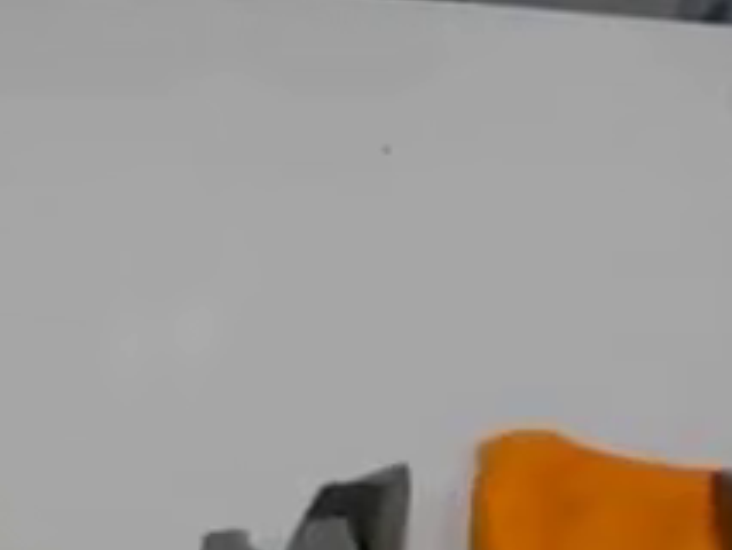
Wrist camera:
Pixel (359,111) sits 36.5 cm from the camera.
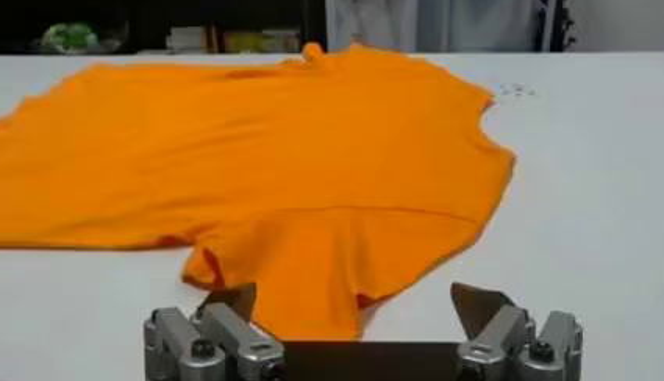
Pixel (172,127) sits 52.6 cm from the camera.
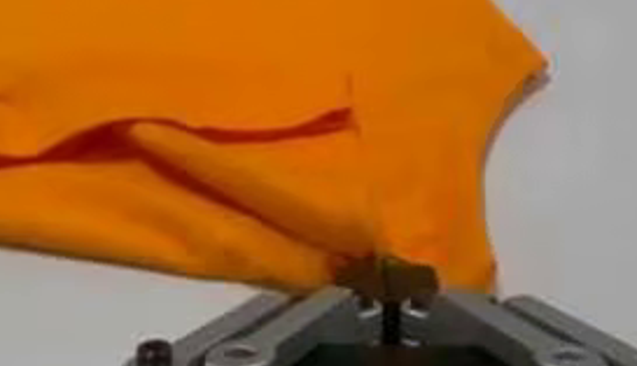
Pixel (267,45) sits 35.5 cm from the camera.
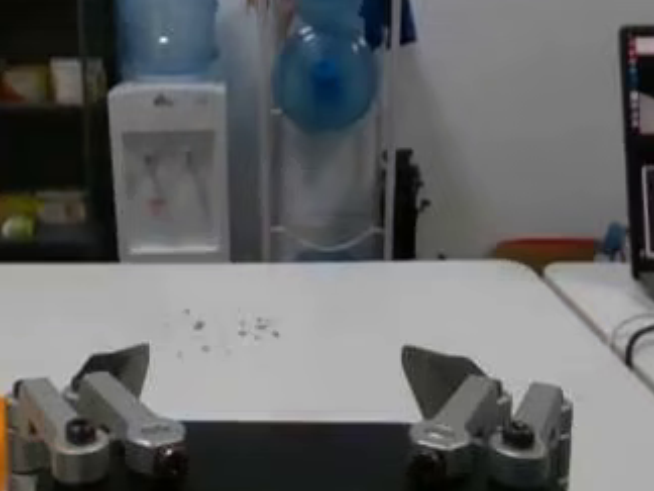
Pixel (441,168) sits 213.3 cm from the camera.
